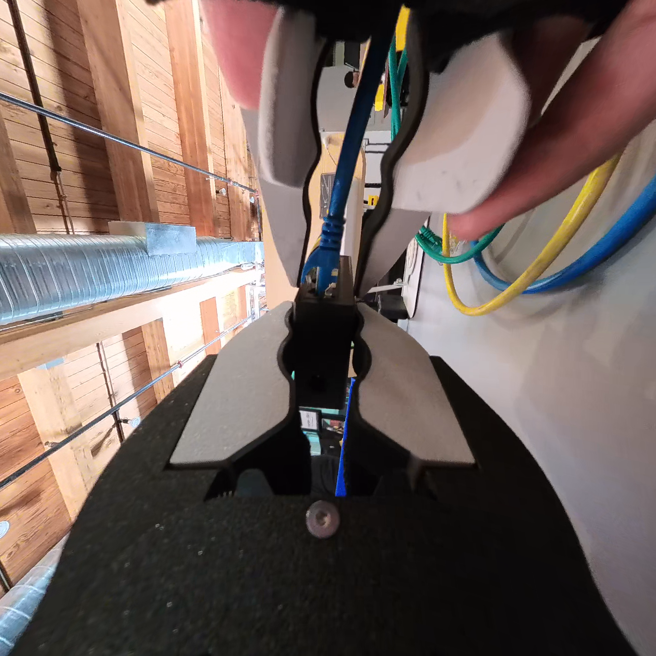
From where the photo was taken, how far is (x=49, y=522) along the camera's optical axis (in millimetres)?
2519

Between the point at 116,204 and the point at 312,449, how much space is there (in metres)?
3.22

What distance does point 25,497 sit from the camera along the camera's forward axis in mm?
2325

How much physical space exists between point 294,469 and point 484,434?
0.335 ft

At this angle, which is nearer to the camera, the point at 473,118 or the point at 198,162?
the point at 473,118

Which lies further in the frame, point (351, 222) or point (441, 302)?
point (351, 222)

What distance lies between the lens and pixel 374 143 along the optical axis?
459.2cm

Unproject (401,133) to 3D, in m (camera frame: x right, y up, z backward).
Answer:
(0.023, 0.061, -0.086)

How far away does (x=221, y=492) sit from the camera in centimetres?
6.2

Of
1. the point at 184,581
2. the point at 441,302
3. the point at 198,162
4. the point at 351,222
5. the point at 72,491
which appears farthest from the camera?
the point at 198,162

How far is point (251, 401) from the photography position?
7.6cm

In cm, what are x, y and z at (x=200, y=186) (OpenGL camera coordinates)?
(-183.4, 204.0, -395.5)

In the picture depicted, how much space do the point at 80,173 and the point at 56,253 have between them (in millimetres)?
1481

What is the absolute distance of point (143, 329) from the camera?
3.39 meters

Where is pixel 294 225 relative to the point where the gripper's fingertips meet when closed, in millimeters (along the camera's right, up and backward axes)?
(-11, 27, 42)

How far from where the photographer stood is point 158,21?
327.5cm

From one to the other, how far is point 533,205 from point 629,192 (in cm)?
6.7

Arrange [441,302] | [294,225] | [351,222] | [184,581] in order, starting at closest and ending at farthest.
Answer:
[184,581], [294,225], [441,302], [351,222]

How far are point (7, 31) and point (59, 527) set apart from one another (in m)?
4.08

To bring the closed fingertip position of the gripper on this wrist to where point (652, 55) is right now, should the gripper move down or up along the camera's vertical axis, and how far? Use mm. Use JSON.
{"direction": "up", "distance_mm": 35}

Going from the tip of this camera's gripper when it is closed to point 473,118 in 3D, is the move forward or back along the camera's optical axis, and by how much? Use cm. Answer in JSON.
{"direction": "back", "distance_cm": 8.2}

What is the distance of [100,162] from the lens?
273.5cm

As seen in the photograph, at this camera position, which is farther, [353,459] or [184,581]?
[353,459]

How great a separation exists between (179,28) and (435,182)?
5277 mm

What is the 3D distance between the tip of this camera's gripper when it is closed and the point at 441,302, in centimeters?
23.5

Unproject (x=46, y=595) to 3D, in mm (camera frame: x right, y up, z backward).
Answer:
(-45, -43, -44)

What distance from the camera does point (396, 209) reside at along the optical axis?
0.315 ft
